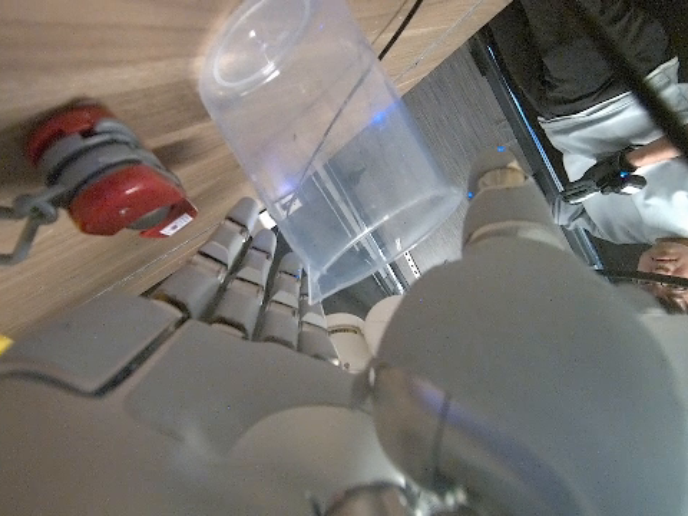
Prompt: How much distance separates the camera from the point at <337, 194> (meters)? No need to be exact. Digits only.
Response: 0.12

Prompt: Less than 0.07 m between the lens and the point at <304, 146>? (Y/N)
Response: N

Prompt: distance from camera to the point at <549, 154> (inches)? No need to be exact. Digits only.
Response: 63

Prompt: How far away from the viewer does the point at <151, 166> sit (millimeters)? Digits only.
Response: 105

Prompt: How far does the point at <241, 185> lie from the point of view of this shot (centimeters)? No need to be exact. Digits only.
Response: 36

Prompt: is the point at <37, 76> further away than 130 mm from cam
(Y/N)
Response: N

